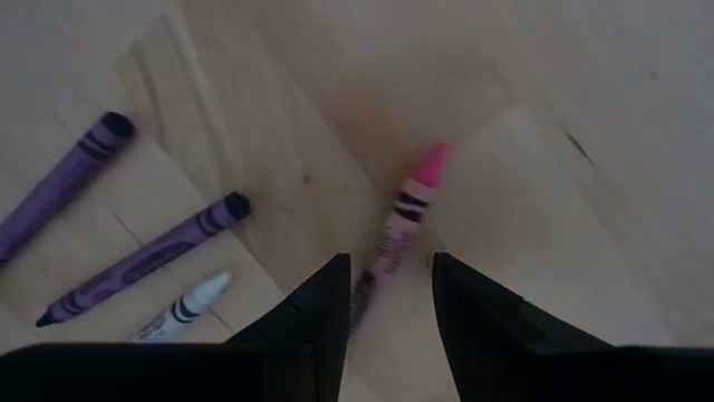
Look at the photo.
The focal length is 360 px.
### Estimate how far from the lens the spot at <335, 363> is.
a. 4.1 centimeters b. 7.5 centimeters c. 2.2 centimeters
b.

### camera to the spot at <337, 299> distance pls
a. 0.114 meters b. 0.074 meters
b.

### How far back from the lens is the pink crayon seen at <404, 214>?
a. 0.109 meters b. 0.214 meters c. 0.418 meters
a.

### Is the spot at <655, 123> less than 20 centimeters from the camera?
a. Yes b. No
a.

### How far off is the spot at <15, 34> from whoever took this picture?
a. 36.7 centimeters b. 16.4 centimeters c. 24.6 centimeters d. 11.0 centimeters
d.

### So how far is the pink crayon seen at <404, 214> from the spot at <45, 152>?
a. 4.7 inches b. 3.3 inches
a.

